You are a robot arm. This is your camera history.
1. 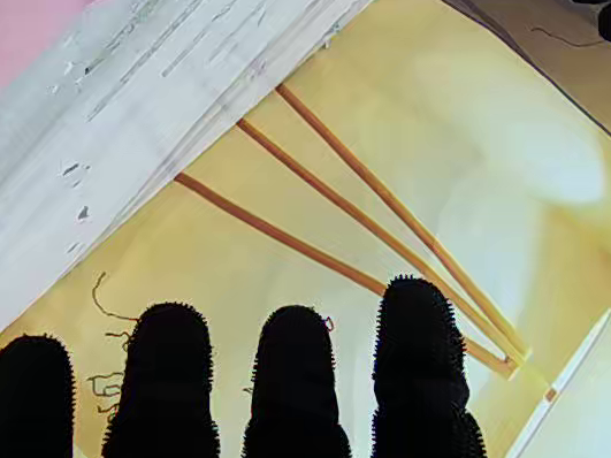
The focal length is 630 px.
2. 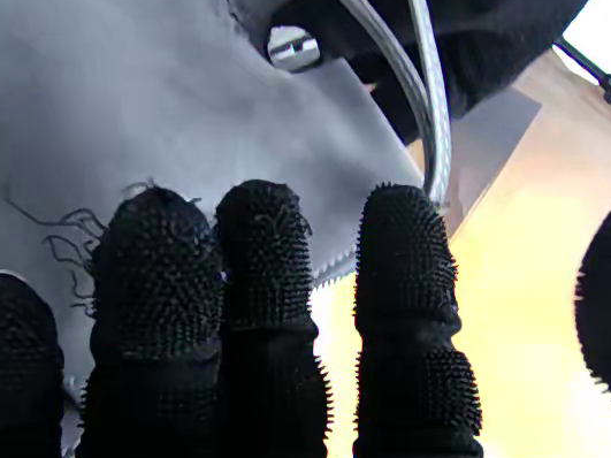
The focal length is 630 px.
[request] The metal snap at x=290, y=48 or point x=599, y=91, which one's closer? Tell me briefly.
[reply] The metal snap at x=290, y=48 is closer.
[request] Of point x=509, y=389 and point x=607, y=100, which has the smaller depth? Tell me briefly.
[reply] Should be point x=509, y=389.
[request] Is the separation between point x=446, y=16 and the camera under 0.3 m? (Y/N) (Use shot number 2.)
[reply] Y.
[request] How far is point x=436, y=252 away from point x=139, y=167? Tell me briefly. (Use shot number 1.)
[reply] About 0.301 m apart.
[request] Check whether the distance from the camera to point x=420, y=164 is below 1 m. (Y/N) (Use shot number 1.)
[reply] Y.
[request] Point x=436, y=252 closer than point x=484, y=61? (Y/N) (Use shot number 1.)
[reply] Y.
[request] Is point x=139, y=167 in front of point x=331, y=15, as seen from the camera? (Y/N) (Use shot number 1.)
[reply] Y.
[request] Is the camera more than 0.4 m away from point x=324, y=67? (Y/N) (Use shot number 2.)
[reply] N.
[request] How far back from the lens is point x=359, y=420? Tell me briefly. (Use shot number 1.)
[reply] Roughly 0.536 m.
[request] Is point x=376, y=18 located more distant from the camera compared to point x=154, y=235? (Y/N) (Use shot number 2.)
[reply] Y.
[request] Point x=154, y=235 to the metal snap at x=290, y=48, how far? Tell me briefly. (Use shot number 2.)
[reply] ~0.129 m
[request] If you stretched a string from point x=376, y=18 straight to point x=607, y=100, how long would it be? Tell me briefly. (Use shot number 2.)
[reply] approx 0.997 m
